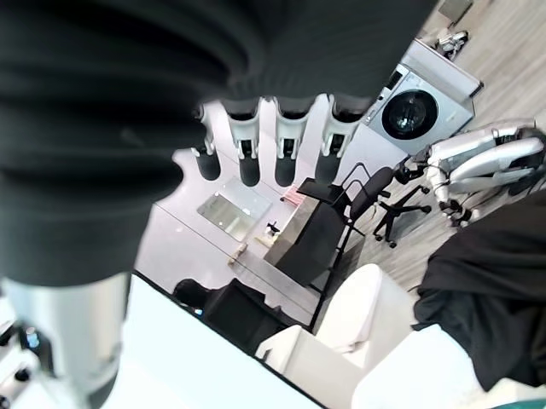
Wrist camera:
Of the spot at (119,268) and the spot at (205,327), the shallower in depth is the spot at (119,268).
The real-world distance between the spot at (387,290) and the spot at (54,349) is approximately 42.0 in.
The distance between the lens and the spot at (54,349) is 3.8 in.
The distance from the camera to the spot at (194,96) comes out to 2.4 in.
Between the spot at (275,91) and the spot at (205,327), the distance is 17.4 in.
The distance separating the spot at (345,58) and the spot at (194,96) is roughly 1.6 in.
